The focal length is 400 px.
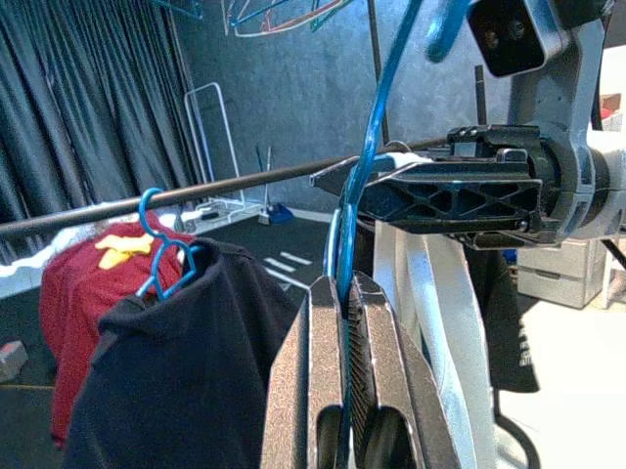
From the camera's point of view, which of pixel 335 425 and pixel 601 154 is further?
pixel 601 154

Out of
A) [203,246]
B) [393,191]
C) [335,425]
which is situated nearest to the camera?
[335,425]

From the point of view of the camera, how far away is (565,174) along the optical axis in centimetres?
16.5

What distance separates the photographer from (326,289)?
0.299 ft

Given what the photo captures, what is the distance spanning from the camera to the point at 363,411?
7.0 cm

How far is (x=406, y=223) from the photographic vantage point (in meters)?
0.141

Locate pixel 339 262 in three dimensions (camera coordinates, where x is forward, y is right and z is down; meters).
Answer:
(0.102, 0.006, 0.008)

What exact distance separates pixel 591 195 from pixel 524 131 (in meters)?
0.039

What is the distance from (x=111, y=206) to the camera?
1.384 feet

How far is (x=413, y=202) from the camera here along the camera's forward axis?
0.449 ft

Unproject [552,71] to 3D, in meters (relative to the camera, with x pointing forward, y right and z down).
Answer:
(0.171, 0.100, -0.068)

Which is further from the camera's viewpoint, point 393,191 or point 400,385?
point 393,191

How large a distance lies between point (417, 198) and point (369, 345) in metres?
0.072

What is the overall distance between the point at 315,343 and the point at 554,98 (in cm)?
16.0

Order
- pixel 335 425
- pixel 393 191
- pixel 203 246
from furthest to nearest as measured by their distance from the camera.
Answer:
pixel 203 246, pixel 393 191, pixel 335 425

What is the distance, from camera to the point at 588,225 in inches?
7.57

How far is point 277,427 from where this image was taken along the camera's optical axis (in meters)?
0.064

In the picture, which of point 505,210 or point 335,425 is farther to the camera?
point 505,210

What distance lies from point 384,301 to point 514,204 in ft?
0.299

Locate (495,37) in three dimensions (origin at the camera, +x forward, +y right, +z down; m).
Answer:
(0.168, 0.075, -0.081)

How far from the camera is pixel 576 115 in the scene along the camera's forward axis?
16.5cm
